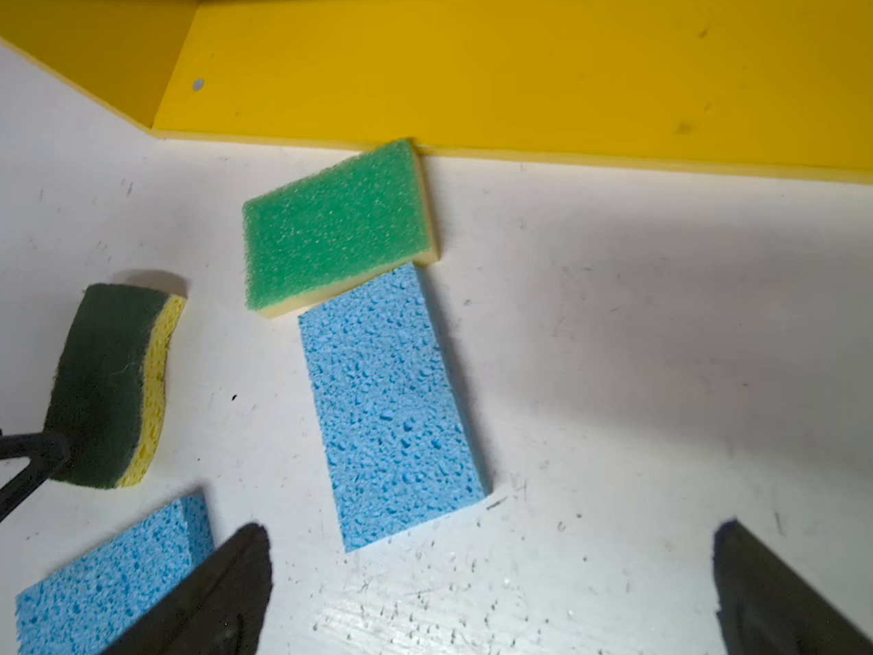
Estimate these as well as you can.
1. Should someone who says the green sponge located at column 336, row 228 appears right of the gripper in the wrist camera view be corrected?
yes
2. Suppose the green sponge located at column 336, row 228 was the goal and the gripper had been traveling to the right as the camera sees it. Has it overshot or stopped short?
overshot
